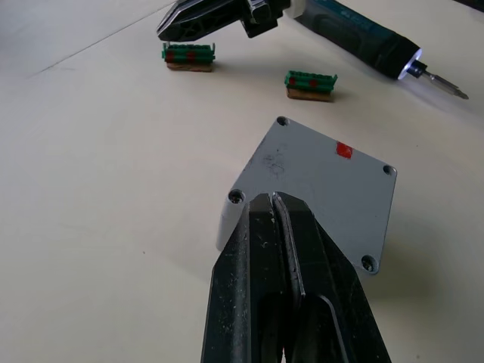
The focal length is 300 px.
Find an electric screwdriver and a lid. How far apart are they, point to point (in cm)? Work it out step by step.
Electric screwdriver: at (355, 34), depth ≈ 32.0 cm
Lid: at (318, 181), depth ≈ 16.0 cm
Difference across the image ≈ 17.9 cm
Depth difference = 32.0 - 16.0 = 16.0 cm
Total distance = √(difference across the image² + depth difference²) = √(17.9² + 16.0²) = 24.0 cm
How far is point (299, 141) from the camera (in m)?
0.174
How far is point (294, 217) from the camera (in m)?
0.074
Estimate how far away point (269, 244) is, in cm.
6.6
